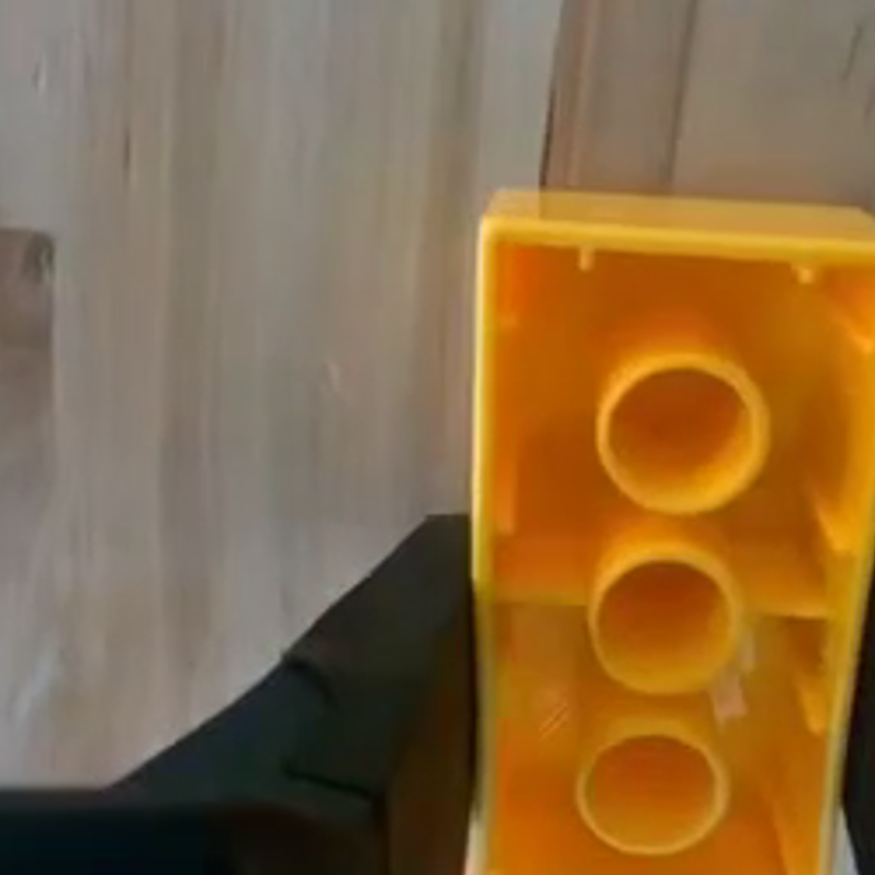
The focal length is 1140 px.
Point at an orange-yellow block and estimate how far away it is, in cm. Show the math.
Position in the image: (691, 320)
Edges: (475, 567), (867, 585)
Apparent size = √((867 - 475)² + (585 - 567)²) = 392 px
True size ≈ 3.0 cm
Distance from the camera = focal length × true size / apparent size = 1140 × 3.0 / 392 = 8.7 cm
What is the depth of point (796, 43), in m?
0.098
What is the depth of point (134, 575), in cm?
11.4
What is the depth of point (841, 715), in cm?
9.0
